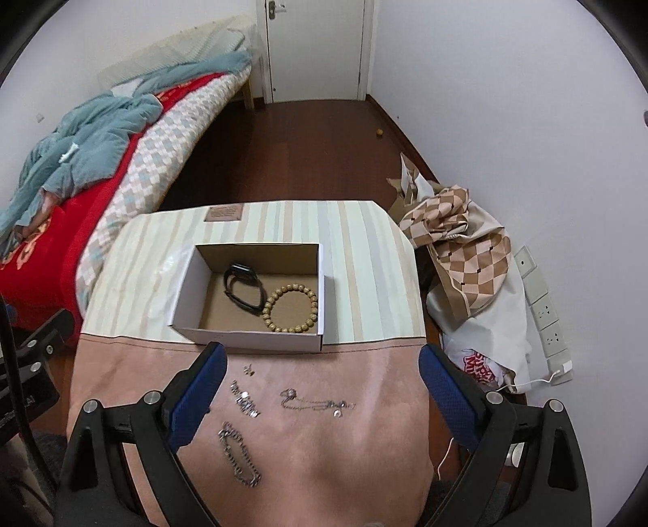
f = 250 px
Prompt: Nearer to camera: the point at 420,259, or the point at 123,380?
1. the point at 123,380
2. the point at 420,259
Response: 1

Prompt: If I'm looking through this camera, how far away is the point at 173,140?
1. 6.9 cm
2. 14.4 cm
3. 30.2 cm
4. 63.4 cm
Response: 4

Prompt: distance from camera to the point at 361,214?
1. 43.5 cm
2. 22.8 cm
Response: 1

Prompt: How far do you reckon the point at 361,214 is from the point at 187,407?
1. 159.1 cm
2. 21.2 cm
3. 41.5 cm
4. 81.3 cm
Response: 3

